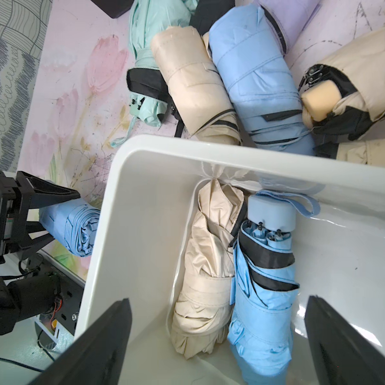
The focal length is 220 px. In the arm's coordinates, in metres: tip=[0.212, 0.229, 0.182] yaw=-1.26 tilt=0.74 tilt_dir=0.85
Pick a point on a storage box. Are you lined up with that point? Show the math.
Storage box: at (243, 156)
Going straight down, the gripper lands at: (266, 269)
Gap right in the image ≈ 0.006 m, after correcting for the viewing angle (in raw pixels, the point is left of the landing spot)
Gap up in the image ≈ 0.072 m
Image right, in the arm's axes = (cos(yaw), sin(yaw)) = (cos(-1.26), sin(-1.26)) = (0.306, -0.952)
Image up, in the arm's axes = (-sin(yaw), cos(yaw)) = (0.952, 0.306)
Move = gap right * image right + gap up * image up = 0.006 * (0.306, -0.952) + 0.072 * (0.952, 0.306) = (0.070, 0.016) m
Target = tip + move = (0.212, 0.229) + (0.070, 0.016) = (0.282, 0.245) m
Length of the move = sqrt(0.070^2 + 0.016^2) = 0.072 m
Lined up (within 0.02 m)? 0.072 >= 0.02, so no
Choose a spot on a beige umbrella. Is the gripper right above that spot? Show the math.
Beige umbrella: at (207, 266)
Going straight down, the gripper lands at: (266, 269)
Gap right in the image ≈ -0.062 m
Gap up in the image ≈ -0.004 m
Image right, in the arm's axes = (cos(yaw), sin(yaw)) = (cos(-1.26), sin(-1.26)) = (0.306, -0.952)
Image up, in the arm's axes = (-sin(yaw), cos(yaw)) = (0.952, 0.306)
Move = gap right * image right + gap up * image up = -0.062 * (0.306, -0.952) + (-0.004) * (0.952, 0.306) = (-0.023, 0.058) m
Target = tip + move = (0.212, 0.229) + (-0.023, 0.058) = (0.189, 0.287) m
Length of the move = sqrt((-0.023)^2 + 0.058^2) = 0.062 m
Lined up (within 0.02 m)? 0.062 >= 0.02, so no
